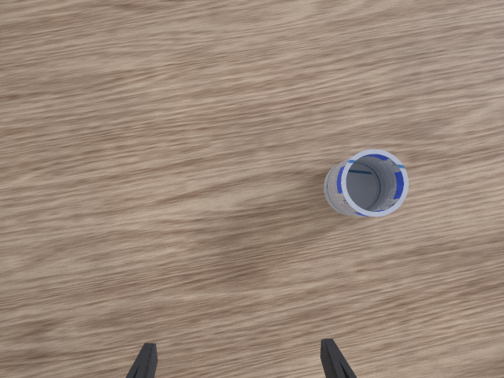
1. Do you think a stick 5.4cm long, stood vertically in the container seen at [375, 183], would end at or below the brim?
no
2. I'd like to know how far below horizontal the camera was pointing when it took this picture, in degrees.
84 degrees
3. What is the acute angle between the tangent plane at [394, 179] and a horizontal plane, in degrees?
89 degrees
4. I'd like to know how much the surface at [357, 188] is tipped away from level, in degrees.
0 degrees
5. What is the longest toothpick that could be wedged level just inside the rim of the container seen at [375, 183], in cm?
2.9cm
